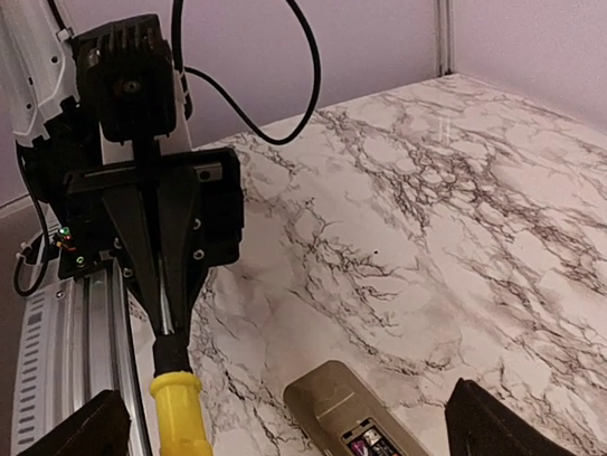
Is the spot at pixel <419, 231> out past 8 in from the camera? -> yes
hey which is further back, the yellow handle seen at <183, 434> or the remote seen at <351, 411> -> the remote
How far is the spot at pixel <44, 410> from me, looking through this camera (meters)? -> 0.249 m
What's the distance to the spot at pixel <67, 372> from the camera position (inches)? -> 11.0 in
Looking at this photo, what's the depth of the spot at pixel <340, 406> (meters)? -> 0.220 m
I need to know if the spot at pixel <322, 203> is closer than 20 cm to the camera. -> no
